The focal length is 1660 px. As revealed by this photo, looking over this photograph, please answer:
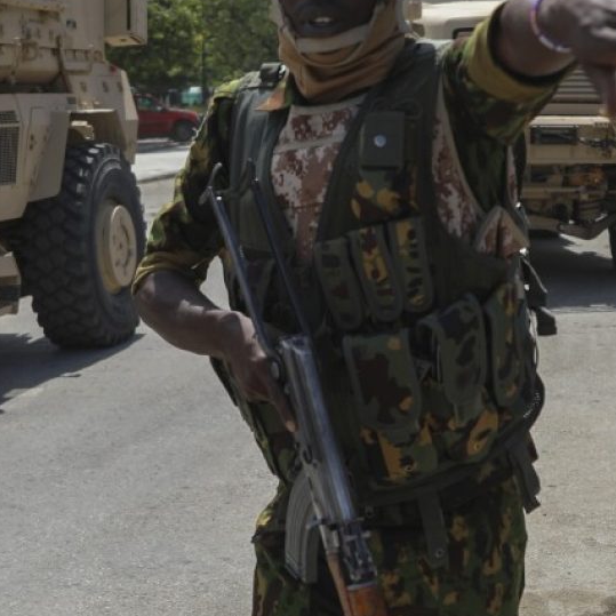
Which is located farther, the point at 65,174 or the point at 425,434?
the point at 65,174

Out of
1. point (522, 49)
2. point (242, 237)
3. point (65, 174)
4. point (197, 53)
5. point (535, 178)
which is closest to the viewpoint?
point (522, 49)

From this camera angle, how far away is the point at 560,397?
25.7 feet

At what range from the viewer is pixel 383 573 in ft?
7.61

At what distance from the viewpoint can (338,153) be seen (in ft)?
7.45

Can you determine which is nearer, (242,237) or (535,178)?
(242,237)

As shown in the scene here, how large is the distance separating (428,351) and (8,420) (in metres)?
5.79

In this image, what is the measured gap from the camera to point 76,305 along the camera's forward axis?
921 centimetres

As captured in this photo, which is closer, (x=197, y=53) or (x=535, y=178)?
(x=535, y=178)

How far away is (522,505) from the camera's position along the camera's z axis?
2.45 metres

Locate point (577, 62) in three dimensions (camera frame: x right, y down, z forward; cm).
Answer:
(31, -29, 193)

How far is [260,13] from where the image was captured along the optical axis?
57.0 m

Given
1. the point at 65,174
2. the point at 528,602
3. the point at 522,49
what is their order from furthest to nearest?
1. the point at 65,174
2. the point at 528,602
3. the point at 522,49

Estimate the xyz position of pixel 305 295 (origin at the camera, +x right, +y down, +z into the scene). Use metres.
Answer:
(0.00, -0.02, 2.31)

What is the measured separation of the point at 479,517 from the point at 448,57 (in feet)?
2.14

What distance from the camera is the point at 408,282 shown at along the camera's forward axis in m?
2.24

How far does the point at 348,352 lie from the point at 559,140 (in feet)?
29.7

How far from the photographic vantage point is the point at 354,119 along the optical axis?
226cm

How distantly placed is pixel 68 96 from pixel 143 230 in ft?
3.33

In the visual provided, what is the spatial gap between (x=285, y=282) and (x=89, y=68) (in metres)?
8.07

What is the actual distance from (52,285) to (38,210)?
0.44m

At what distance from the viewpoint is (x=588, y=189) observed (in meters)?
11.6

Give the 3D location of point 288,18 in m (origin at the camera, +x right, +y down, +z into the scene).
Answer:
(-0.03, -0.40, 2.28)
